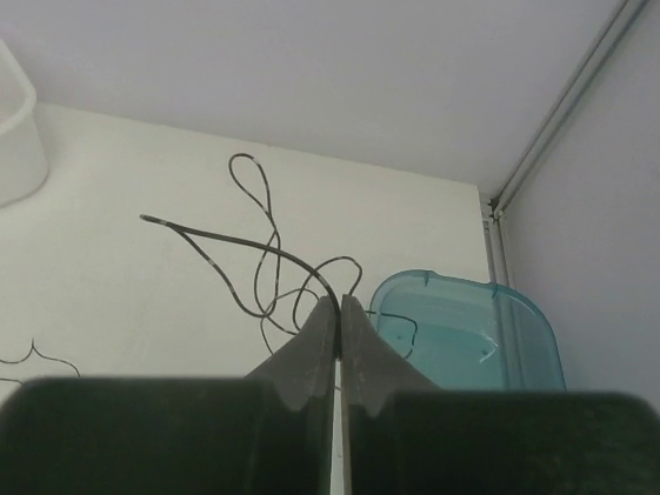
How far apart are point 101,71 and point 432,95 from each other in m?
0.549

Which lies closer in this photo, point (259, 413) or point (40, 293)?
point (259, 413)

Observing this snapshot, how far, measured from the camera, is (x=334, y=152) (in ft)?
2.800

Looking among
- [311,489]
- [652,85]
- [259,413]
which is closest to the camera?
[259,413]

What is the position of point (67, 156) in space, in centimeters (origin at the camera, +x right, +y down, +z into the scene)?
(-43.2, -15.0, 76.3)

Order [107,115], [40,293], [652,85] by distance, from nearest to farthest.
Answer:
[652,85], [40,293], [107,115]

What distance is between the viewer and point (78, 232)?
0.683m

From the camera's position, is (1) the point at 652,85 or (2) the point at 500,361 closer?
(1) the point at 652,85

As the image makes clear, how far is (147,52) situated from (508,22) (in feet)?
1.795

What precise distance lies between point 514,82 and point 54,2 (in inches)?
27.65

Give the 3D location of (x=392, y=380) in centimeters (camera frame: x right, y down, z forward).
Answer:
(1.1, 2.3, 8.0)

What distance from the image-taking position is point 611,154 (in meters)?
0.596

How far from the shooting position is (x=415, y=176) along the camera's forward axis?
87.5 cm

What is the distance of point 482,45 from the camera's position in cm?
66.1

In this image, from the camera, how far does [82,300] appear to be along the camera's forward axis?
2.040 feet

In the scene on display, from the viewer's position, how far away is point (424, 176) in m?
0.878

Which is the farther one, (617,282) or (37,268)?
(37,268)

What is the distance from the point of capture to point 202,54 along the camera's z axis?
0.723 meters

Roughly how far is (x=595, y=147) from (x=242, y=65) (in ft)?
1.779

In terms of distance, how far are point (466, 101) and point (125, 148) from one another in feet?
1.903

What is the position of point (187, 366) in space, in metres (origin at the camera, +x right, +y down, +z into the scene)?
(-0.182, 0.153, 0.594)

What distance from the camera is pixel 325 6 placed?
0.643m

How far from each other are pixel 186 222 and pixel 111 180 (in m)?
0.150
